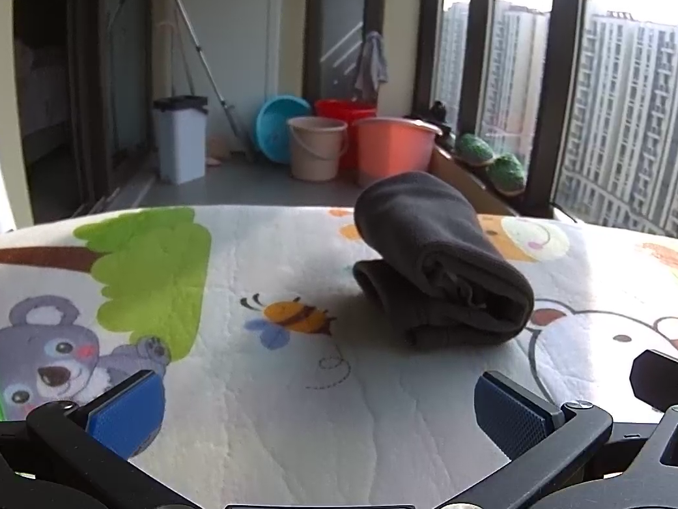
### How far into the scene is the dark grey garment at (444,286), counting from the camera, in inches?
13.1 in

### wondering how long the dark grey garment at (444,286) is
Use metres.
0.160 m

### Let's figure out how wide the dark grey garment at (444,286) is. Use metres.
0.094 m

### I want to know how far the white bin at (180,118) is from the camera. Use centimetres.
206.7 cm

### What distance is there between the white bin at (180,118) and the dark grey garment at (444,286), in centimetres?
197.5 cm

